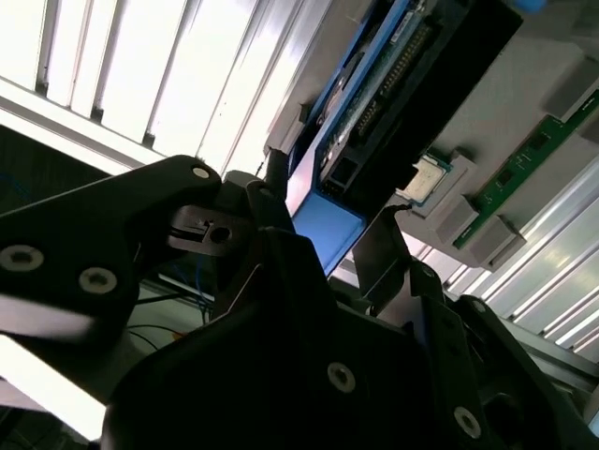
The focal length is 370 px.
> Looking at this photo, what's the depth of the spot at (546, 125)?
24.1 centimetres.
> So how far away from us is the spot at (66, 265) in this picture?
6.3 centimetres.
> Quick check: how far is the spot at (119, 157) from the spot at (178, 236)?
22.0 centimetres.
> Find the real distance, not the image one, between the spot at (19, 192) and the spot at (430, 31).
154.5 centimetres.
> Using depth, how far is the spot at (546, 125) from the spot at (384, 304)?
20.1 centimetres.
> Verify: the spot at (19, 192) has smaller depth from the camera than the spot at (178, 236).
No.
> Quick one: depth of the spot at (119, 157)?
28.5 centimetres.
